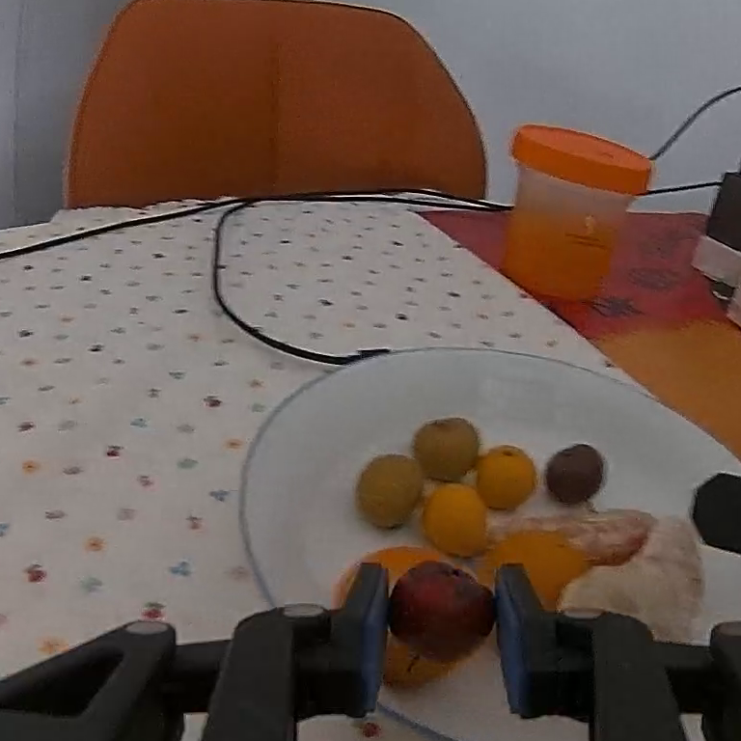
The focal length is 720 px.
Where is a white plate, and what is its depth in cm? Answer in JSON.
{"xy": [301, 525], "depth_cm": 23.4}
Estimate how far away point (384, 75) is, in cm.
77.3
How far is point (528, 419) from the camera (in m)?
0.324
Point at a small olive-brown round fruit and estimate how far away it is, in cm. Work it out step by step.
Position in the image: (393, 481)
Endpoints: (371, 523), (405, 456)
Size in pixels = sqrt((405 - 371)^2 + (523 - 456)^2) = 75 px
Actual size ≈ 2.7 cm
Depth = focal length * actual size / size in pixels = 720 * 2.7 / 75 = 25.9 cm
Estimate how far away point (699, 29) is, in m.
0.837
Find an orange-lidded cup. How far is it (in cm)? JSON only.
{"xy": [580, 181], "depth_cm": 45.9}
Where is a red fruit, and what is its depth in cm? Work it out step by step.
Position in the image: (441, 608)
Endpoints: (410, 647), (470, 575)
Size in pixels = sqrt((470 - 410)^2 + (647 - 575)^2) = 94 px
Actual size ≈ 1.8 cm
Depth = focal length * actual size / size in pixels = 720 * 1.8 / 94 = 13.8 cm
